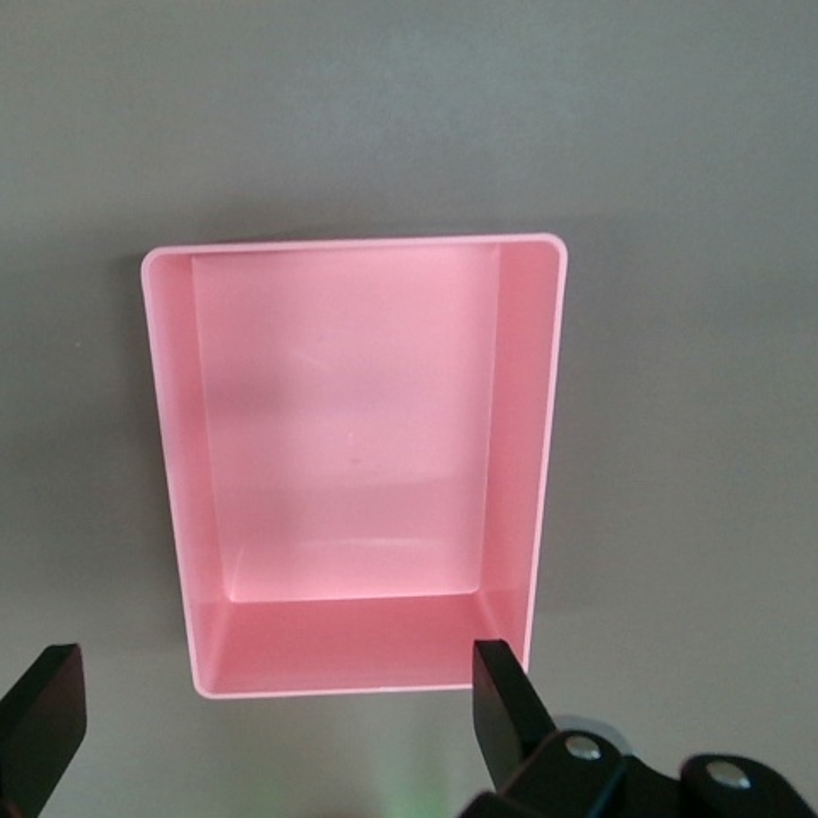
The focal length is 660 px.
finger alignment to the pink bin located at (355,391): 39 mm right, 36 mm up
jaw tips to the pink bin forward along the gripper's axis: 342 mm
